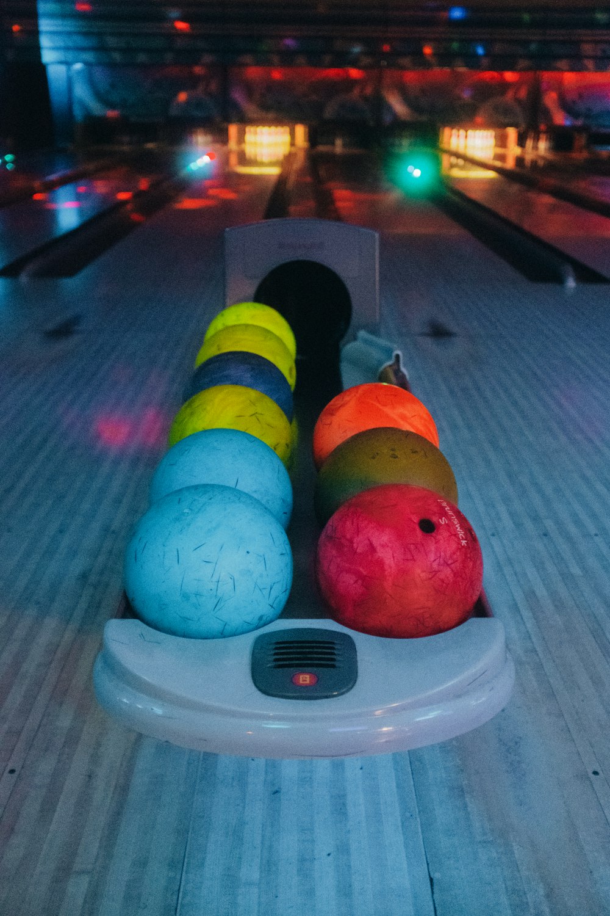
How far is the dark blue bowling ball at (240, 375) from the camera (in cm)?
209.8
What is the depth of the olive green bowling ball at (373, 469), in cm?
165.8
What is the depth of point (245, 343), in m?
2.338
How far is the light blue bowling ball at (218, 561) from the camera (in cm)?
138.3
